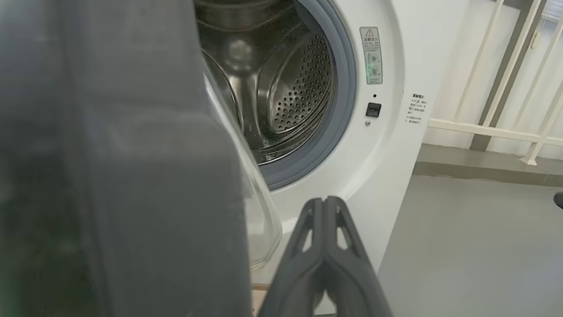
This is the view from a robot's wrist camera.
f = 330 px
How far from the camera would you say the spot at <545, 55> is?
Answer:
1166 mm.
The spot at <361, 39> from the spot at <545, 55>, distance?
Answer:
1210 mm.
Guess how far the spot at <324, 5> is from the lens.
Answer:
413 mm.
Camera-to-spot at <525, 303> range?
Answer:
752 mm.
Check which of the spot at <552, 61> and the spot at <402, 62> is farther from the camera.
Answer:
The spot at <552, 61>.
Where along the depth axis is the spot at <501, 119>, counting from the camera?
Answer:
1359 mm.
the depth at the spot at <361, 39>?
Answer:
440 mm.
